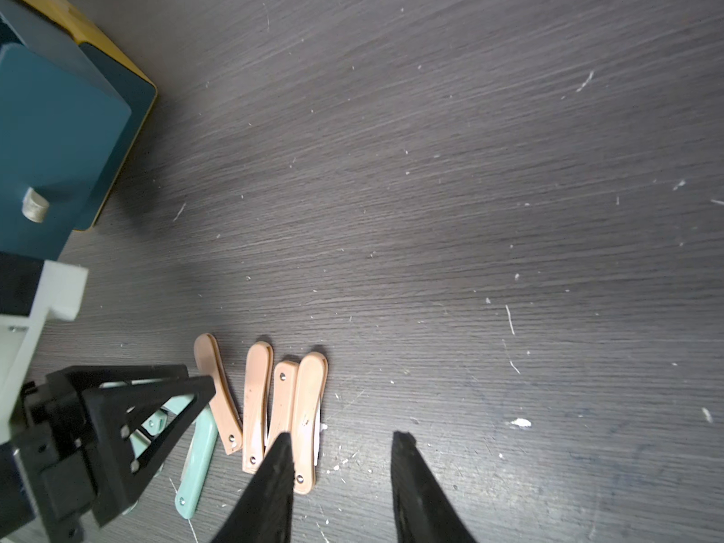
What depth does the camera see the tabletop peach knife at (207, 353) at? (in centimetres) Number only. 28.3
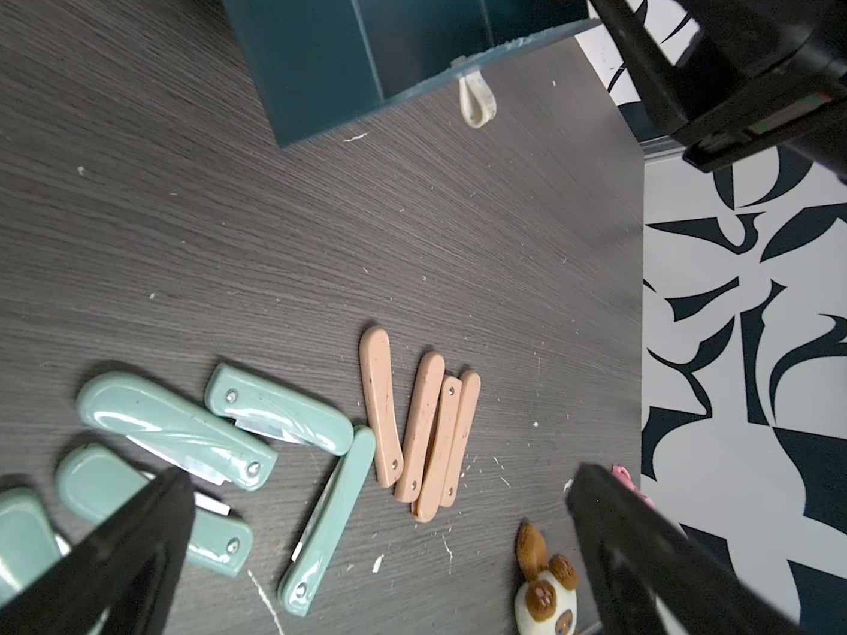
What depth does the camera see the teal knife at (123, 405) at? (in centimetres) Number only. 17.0
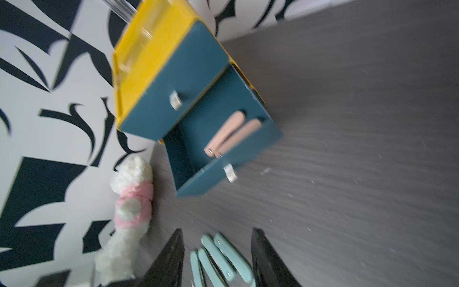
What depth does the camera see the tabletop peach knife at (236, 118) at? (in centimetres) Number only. 27.8
